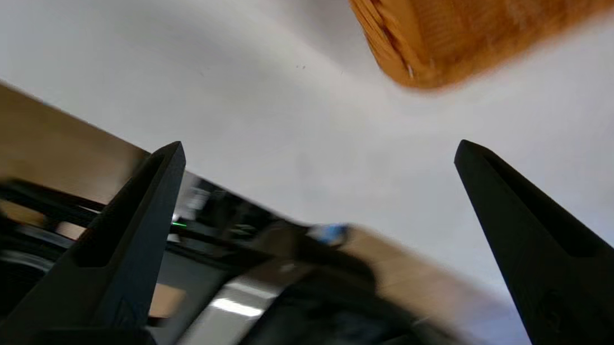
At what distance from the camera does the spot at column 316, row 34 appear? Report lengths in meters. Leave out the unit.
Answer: 0.240
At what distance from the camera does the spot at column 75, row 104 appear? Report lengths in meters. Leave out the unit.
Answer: 0.236
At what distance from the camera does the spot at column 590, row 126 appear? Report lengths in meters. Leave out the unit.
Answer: 0.315
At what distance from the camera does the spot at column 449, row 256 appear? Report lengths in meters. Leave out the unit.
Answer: 0.378
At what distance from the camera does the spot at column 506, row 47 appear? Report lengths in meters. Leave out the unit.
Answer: 0.175
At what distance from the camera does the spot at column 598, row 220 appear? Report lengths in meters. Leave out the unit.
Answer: 0.385
